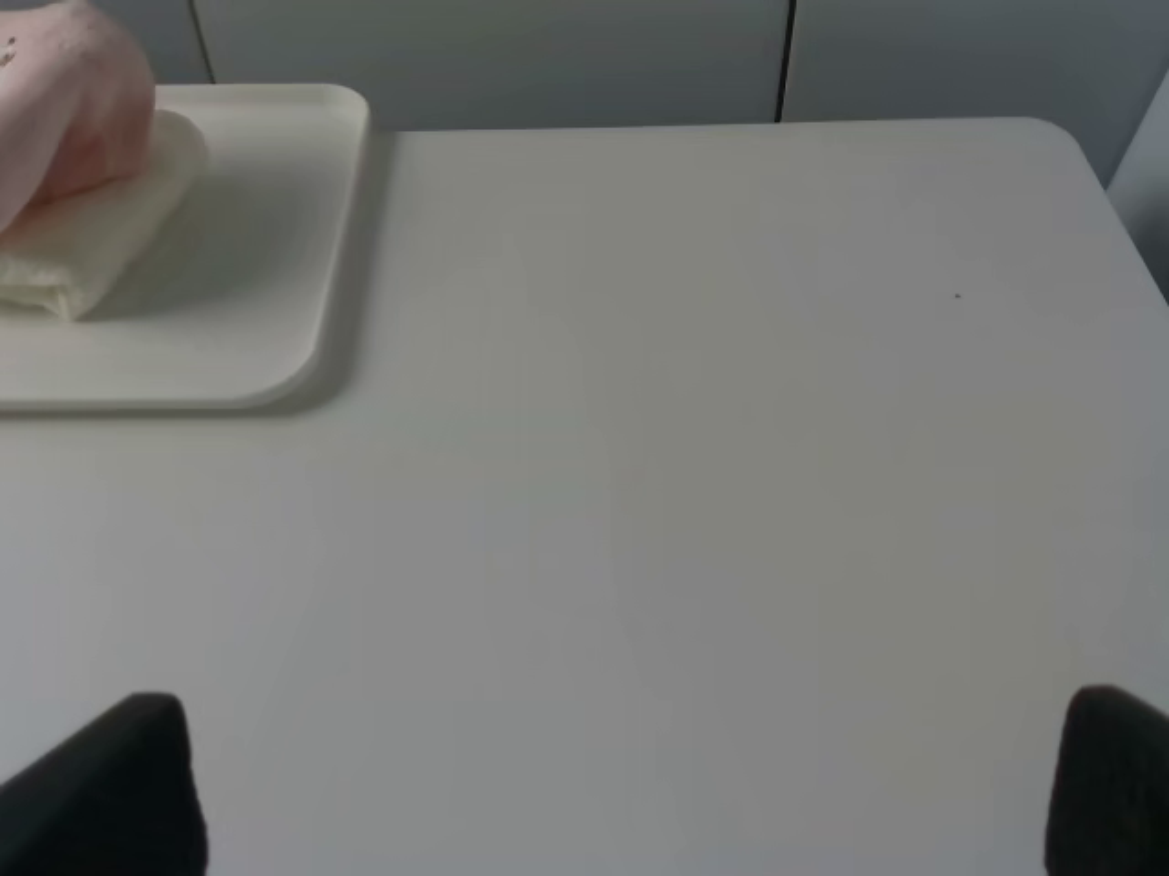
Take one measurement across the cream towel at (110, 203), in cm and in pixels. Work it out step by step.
Physical size ≈ 12.7 cm
Opposite edges: (15, 307), (188, 119)
Size in pixels = √((188 − 15)² + (307 − 119)²) = 255 px
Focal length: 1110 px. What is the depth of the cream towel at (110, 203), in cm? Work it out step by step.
Depth = focal length × physical size / size in pixels = 1110 × 12.7 / 255 = 55.3 cm
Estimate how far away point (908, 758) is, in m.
0.388
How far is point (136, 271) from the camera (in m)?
0.553
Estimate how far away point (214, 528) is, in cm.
44.8
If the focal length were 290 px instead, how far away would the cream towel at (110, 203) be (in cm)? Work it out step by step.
Depth = focal length × physical size / size in pixels = 290 × 12.7 / 255 = 14.4 cm
